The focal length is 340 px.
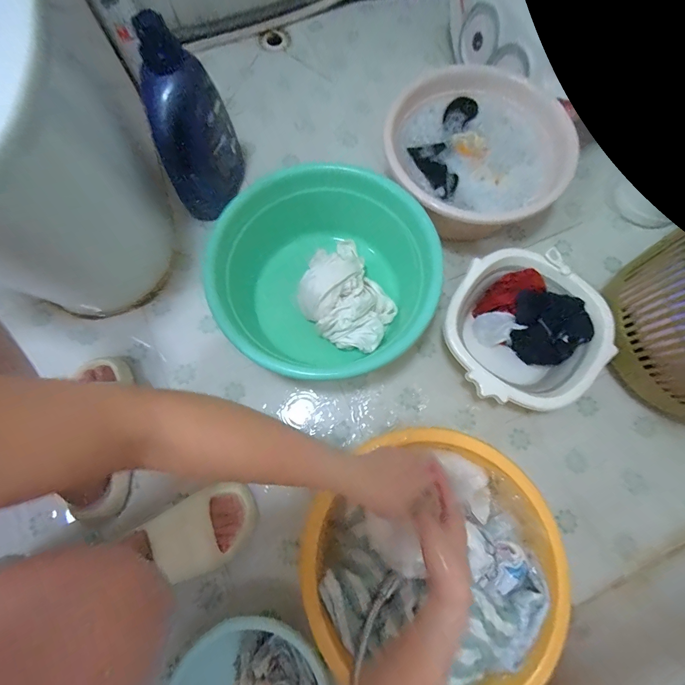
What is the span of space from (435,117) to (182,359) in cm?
71.6

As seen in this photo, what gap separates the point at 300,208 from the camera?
2.104 ft

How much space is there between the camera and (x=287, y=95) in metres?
0.786

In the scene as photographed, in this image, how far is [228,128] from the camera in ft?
2.096

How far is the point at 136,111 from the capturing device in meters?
0.548

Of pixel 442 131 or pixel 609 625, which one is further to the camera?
pixel 442 131

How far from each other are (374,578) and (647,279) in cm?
61.8

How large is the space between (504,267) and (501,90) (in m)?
0.377

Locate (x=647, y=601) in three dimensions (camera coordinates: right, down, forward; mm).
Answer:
(439, 372, 487)

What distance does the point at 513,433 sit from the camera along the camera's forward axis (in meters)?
0.628

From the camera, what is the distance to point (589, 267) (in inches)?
28.41

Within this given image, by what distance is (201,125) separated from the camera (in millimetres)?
611

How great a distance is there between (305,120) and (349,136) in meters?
0.109

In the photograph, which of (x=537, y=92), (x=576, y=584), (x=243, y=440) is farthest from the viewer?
(x=537, y=92)

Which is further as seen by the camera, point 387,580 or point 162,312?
point 162,312

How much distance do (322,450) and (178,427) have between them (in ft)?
0.449

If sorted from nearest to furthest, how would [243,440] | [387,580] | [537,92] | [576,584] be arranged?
[243,440] → [387,580] → [576,584] → [537,92]

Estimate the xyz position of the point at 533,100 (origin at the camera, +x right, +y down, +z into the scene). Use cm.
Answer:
(37.5, -47.6, 66.5)

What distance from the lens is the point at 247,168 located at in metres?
0.808

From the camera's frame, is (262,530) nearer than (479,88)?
Yes

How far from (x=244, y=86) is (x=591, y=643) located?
1.187 metres

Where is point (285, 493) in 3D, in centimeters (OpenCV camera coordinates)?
(-9.9, 25.9, 58.1)

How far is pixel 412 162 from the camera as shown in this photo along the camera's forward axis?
0.667 m
